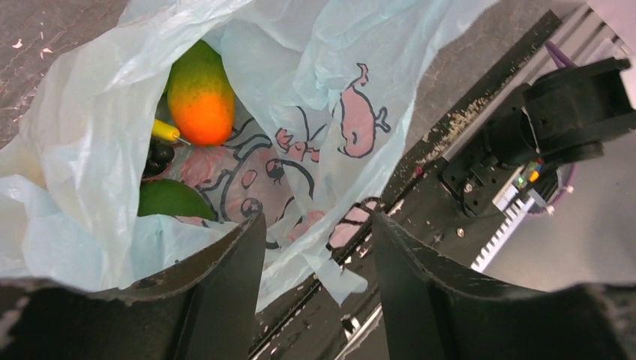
Question: What's the distance to the green fruit seen at (172, 199) from the camera position in m?
Answer: 0.276 m

Question: Estimate the camera's range to the spot at pixel (563, 72). Give it in m.
Answer: 0.292 m

Question: How far apart, point to point, are the orange-green fruit seen at (199, 94) and the green fruit seen at (172, 199) in m?
Answer: 0.098 m

Question: which is deeper the orange-green fruit seen at (199, 94) or the spot at pixel (158, 71)
Answer: the orange-green fruit seen at (199, 94)

Question: Based on this photo, what's the distance between the spot at pixel (282, 67) and the spot at pixel (572, 184) in m?
Answer: 0.422 m

Question: Report the depth value at the spot at pixel (389, 191). Give it in m.
Answer: 0.380 m

